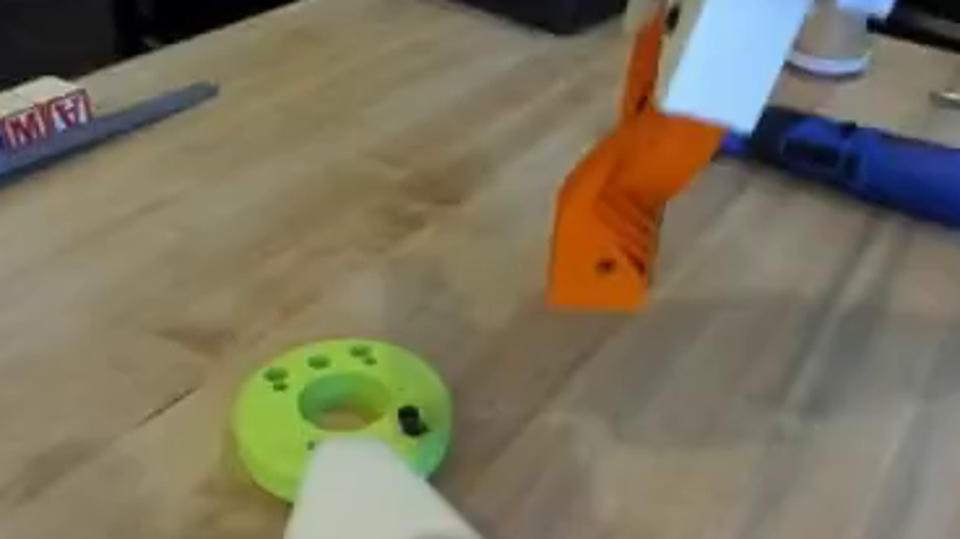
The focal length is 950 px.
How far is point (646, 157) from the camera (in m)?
0.345
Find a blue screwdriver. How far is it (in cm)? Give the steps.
Pixel: (893, 170)
Endpoints: (869, 205), (887, 132)
Span in pixels = √((887 - 869)² + (205 - 132)²) = 75 px
True span ≈ 4.7 cm
Depth = focal length × true span / span in pixels = 950 × 4.7 / 75 = 59.5 cm
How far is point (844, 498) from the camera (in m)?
0.399
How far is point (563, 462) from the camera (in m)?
0.403
